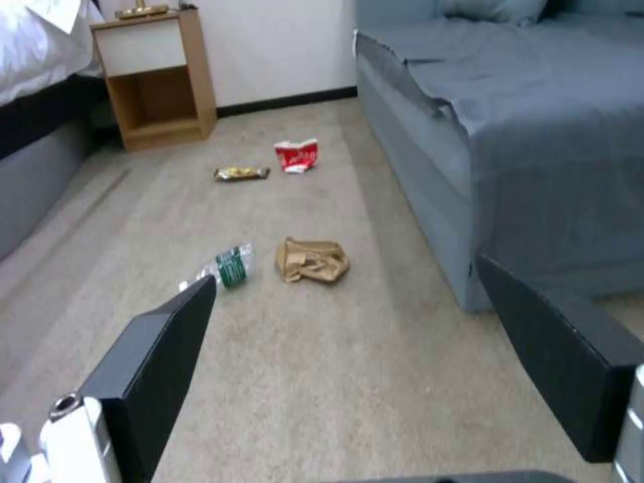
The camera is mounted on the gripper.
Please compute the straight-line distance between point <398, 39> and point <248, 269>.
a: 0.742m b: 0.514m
a

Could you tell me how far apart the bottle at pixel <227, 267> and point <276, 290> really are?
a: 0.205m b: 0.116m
b

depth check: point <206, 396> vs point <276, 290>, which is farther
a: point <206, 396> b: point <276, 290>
b

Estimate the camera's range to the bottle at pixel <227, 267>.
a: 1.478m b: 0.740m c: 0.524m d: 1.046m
b

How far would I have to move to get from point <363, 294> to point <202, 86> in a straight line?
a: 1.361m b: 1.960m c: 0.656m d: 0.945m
a

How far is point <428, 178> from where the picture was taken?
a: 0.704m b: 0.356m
a

